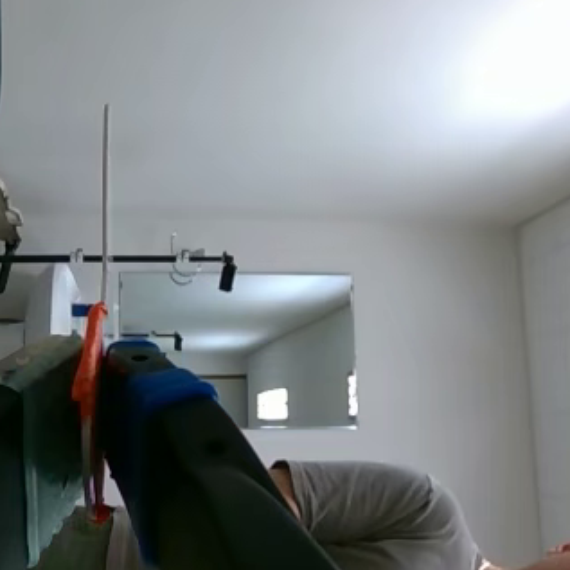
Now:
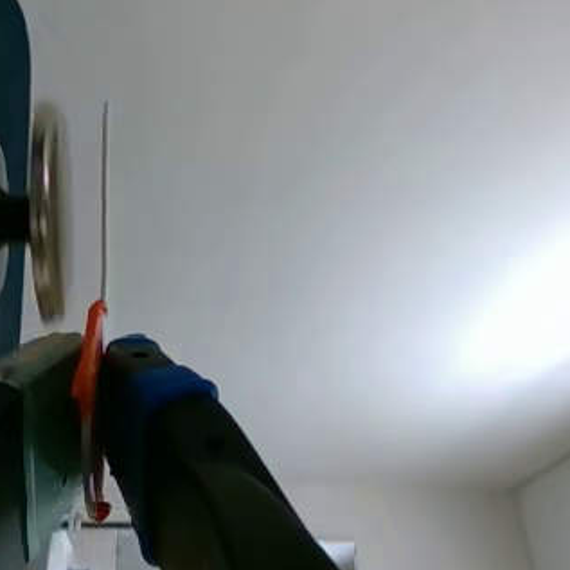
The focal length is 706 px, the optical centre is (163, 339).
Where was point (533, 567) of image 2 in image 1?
[521, 302]
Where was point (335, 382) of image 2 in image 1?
[345, 111]
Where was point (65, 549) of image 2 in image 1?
[66, 285]
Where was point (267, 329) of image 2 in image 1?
[275, 50]
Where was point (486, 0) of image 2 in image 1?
out of view
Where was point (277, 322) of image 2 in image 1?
[287, 41]
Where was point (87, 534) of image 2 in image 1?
[87, 272]
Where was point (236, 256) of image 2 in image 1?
out of view
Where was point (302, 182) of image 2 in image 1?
out of view
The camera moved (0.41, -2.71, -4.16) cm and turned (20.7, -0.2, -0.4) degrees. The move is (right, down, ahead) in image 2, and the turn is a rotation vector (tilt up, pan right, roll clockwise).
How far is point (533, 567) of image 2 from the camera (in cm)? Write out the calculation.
In image 1: (521, 302)
Lens distortion: small
Without the rotation = (521, 302) rotated by (-20.7, 0.2, 0.4) degrees = (541, 567)
Disparity in x = 541 - 533 = 8 px, too small to triangulate
Depth ~ 255.9 cm
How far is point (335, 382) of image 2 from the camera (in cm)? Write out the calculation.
In image 1: (345, 111)
Lens distortion: small
Without the rotation = (345, 111) rotated by (-20.7, 0.2, 0.4) degrees = (340, 375)
Disparity in y = 375 - 382 = -7 px, too small to triangulate
Depth ~ 199.0 cm
